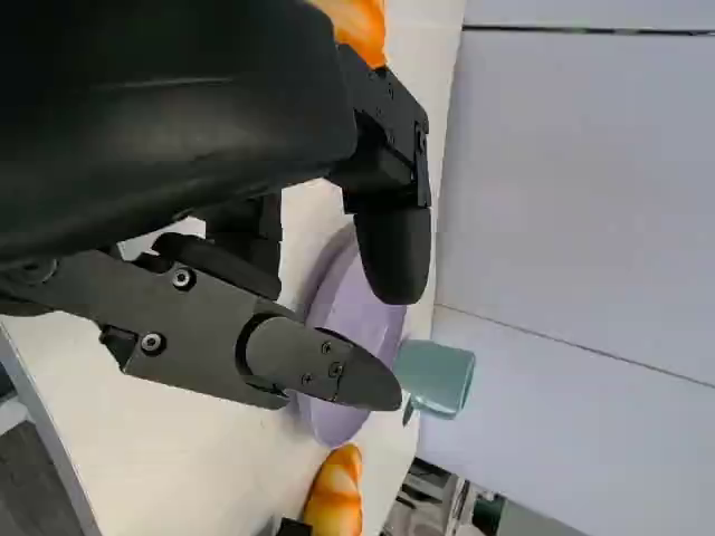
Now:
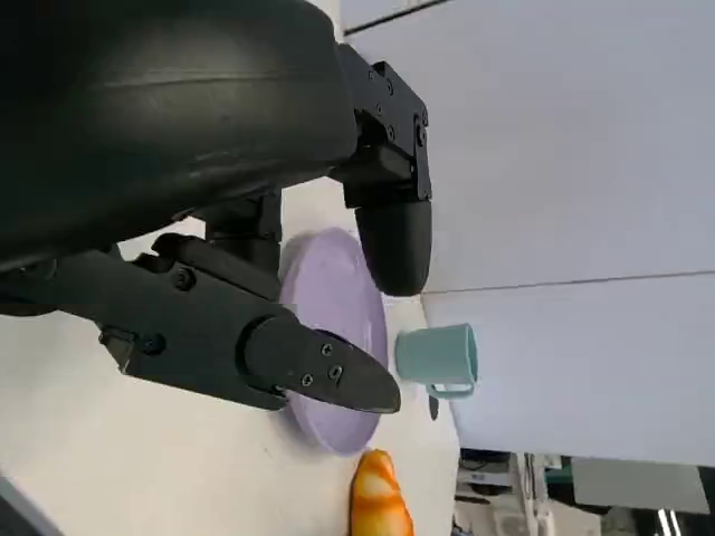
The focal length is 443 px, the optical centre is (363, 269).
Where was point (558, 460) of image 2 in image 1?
[491, 495]
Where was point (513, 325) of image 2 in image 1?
[511, 365]
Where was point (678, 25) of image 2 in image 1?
out of view
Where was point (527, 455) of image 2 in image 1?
[466, 481]
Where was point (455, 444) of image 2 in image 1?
[412, 452]
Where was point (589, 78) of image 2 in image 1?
[685, 164]
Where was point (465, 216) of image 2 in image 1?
[507, 249]
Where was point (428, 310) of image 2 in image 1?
[436, 325]
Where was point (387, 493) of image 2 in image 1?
[349, 488]
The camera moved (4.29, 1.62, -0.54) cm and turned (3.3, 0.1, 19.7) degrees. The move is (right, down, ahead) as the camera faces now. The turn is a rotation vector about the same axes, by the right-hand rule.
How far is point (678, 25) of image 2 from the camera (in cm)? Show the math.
Same point in image 1: out of view, so can't triangulate
Estimated depth ≈ 45.2 cm
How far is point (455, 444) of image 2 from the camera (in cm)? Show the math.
Same point in image 1: (412, 452)
Lens distortion: small
Corrected for the turn = (412, 452) rotated by (-3.3, -0.1, -19.7) degrees = (477, 454)
Parallax in x = 477 − 455 = 22 px
Pixels from centre = 477 − 363 = 114 px
Depth = (focal length × move right − pixels from centre × move ahead) / parallax = (443 × 4.29 − 114 × (-0.54)) / 22 = (1900.47 − (-61.56)) / 22 = 1962.03 / 22 = 89.2 cm
